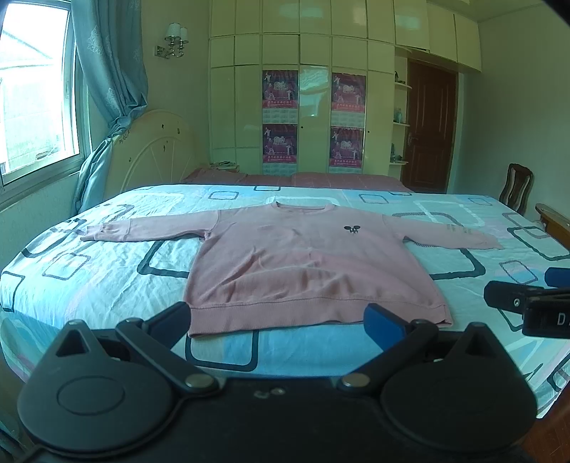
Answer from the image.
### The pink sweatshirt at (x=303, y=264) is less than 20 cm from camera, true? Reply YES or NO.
NO.

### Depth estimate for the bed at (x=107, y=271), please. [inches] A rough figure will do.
19 in.

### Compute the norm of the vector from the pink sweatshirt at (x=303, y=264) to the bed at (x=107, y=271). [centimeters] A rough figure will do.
43 cm.

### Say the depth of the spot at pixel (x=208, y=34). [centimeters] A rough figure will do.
224 cm.

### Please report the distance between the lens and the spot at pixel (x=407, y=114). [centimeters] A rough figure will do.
299 cm.

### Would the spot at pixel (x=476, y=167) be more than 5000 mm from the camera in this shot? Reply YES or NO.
NO.

